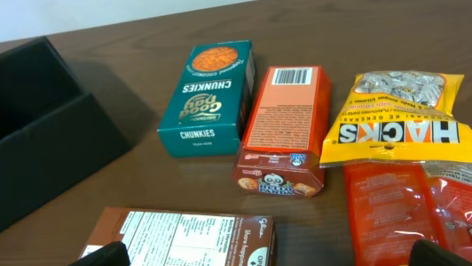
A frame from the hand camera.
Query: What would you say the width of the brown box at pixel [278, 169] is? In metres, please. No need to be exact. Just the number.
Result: 0.07
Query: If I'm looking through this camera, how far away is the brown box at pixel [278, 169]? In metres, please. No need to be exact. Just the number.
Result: 0.23
